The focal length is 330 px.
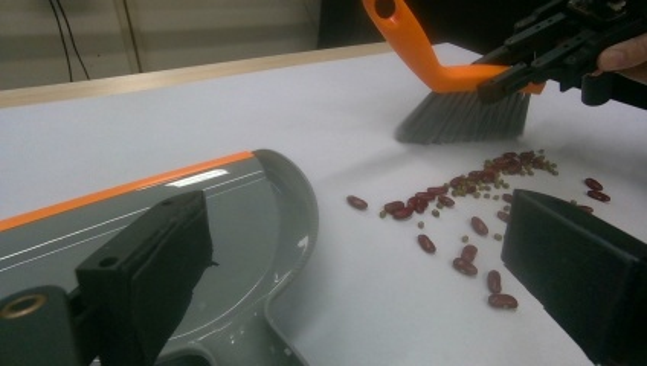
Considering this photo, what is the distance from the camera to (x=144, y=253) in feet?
0.212

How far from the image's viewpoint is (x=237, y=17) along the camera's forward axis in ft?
4.687

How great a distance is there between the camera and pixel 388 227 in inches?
9.00

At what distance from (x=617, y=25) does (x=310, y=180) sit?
0.259 m

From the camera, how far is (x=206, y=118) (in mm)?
317

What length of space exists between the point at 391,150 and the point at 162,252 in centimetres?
26.3

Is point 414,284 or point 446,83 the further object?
point 446,83

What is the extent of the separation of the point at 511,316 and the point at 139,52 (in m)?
1.492

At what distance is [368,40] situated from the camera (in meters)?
1.383

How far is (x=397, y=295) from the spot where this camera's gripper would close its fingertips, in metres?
0.098

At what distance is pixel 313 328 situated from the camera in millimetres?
166

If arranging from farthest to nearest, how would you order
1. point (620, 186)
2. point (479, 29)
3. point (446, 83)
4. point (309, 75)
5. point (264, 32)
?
1. point (264, 32)
2. point (479, 29)
3. point (309, 75)
4. point (620, 186)
5. point (446, 83)

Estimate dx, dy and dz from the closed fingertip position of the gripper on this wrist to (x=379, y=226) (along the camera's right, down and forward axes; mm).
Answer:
(29, 22, 115)

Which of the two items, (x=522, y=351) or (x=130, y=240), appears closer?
(x=130, y=240)

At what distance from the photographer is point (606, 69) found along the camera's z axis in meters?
0.255

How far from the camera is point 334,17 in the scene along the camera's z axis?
148.1 centimetres

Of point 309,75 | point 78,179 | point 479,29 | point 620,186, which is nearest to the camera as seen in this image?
point 78,179

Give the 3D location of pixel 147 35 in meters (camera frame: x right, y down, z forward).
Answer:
(-0.680, -0.569, 1.266)

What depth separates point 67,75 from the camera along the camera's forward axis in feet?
3.701

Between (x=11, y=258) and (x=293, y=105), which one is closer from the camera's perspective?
(x=11, y=258)

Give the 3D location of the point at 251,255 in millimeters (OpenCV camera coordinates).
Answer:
(-43, 43, 197)

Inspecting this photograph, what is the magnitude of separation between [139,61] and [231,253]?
1.395 meters

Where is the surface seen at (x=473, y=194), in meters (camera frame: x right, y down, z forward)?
(0.123, 0.009, 0.270)

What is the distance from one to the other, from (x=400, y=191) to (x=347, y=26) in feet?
4.493

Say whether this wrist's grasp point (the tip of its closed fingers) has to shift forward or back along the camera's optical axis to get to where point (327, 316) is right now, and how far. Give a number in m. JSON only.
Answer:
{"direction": "forward", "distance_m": 0.058}

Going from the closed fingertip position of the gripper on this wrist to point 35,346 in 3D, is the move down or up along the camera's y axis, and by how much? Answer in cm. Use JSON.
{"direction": "down", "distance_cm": 1.6}

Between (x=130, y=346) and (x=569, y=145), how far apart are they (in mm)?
433
